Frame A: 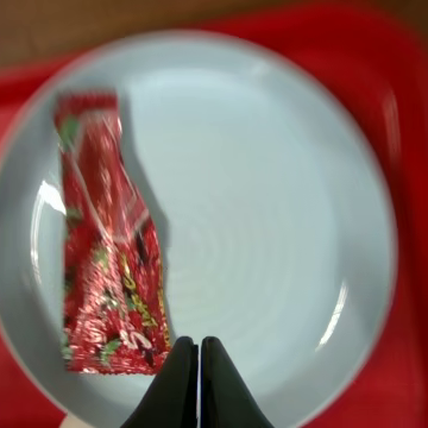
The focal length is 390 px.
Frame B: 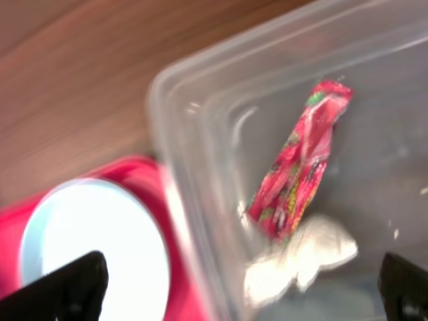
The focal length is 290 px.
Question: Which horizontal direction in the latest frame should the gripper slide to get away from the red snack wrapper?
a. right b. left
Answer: b.

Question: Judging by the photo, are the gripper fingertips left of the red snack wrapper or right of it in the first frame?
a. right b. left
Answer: a.

